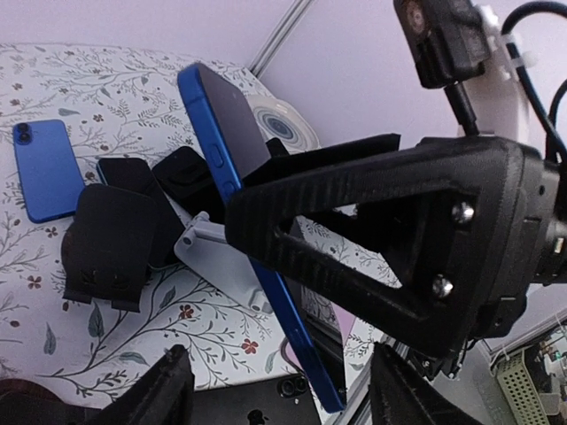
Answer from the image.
Q1. How far ahead along the tool axis is the black phone at pixel (130, 174) from the TCP in cm? Just the number.
A1. 23.7

Q2. Please report the distance between the lens and the blue-edged phone at pixel (51, 181). (in cm) Just the number.
A2. 25.2

Q3. lateral delta fingertips to the black phone at pixel (130, 174)
(in cm) Just the number. Use signs: + is right.
A3. -17.2

Q4. How far sideways must you move the gripper to be aligned with the blue-edged phone at pixel (51, 181) in cm? Just the number. Count right as positive.
A4. -23.9

